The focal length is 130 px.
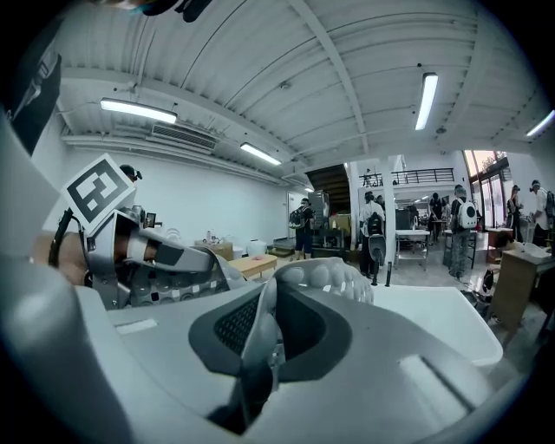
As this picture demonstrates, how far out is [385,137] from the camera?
6.608 feet

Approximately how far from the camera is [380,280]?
5.837ft

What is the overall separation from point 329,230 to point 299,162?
1.91 metres

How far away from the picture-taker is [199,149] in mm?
2140

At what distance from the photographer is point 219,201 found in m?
3.02

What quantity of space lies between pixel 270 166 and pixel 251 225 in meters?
1.85

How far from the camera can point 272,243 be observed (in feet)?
14.60

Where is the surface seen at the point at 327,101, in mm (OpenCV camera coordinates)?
(701, -1676, 1435)

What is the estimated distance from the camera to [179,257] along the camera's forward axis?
115mm

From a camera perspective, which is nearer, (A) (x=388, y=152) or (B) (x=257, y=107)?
(B) (x=257, y=107)

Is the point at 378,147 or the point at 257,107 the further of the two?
the point at 378,147

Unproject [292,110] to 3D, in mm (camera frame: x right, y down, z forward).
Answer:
(221, -1665, 1688)

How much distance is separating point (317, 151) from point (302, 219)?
5.790 feet

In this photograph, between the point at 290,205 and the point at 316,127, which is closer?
the point at 316,127

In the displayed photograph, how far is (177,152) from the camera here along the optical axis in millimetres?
1894

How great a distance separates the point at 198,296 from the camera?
0.14 meters

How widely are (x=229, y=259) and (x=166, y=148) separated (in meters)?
2.40
